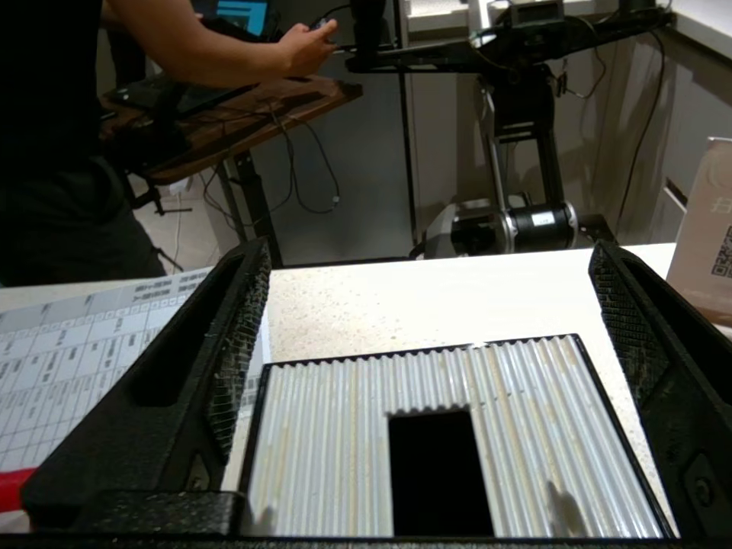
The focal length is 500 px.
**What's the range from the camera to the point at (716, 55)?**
~103.9 centimeters

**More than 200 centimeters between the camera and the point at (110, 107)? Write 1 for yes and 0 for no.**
0

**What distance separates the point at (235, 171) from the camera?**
~125.8 centimeters

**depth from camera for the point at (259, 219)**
~135.0 centimeters

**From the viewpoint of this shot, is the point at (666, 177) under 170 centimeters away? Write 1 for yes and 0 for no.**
1

